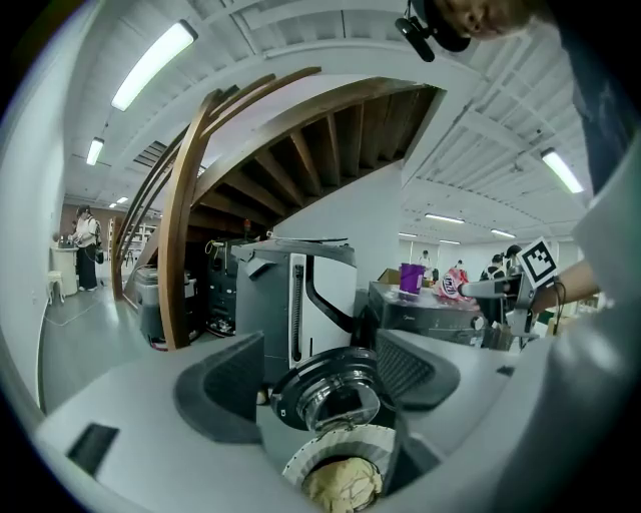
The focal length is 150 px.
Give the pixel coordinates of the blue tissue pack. I don't see a blue tissue pack.
Of the surface at (332, 242) and the surface at (219, 318), which sits deeper in the scene? The surface at (219, 318) is the farther one.
How far is the wooden staircase @ (291, 129) from me, looking through this camera? Give it in feet. It's about 2.4 ft away.
distance from camera to the surface at (259, 136)? Give it in feet. It's 2.5 ft away.
